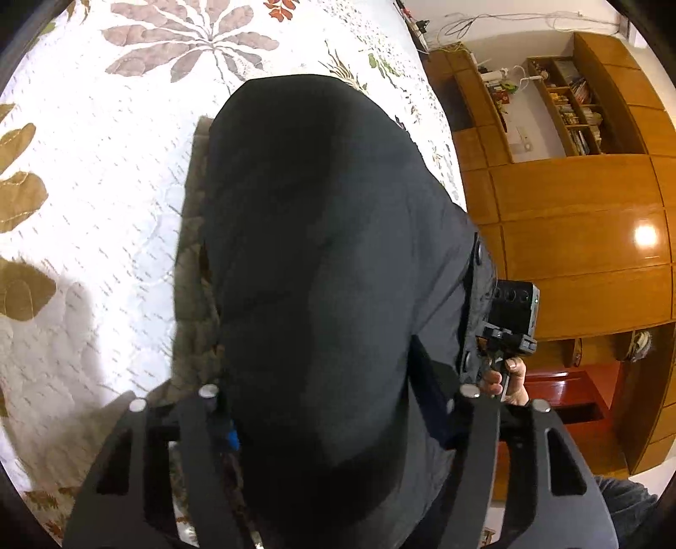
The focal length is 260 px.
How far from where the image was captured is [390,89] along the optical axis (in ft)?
1.092

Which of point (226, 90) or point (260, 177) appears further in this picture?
point (226, 90)

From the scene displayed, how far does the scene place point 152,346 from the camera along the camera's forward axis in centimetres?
8.4

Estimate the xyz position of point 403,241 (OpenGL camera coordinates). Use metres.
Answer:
(0.024, 0.014, -0.098)

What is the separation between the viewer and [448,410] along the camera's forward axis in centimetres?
7.1

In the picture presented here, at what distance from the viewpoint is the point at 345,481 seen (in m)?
0.070

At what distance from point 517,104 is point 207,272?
113.75 inches

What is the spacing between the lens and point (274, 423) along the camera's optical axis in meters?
0.072

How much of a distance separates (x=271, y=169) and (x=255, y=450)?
0.099 m

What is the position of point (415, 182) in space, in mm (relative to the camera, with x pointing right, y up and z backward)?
(34, 43, -109)

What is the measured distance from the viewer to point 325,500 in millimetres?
66

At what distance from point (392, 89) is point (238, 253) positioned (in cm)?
41.5

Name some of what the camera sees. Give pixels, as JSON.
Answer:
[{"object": "white floral quilt", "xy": [105, 190]}]

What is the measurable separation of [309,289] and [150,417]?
0.071 metres

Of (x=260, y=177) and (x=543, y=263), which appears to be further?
(x=543, y=263)

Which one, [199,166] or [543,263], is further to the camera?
[543,263]

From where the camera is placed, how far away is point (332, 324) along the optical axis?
0.250 feet

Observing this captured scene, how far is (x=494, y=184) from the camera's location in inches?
54.81
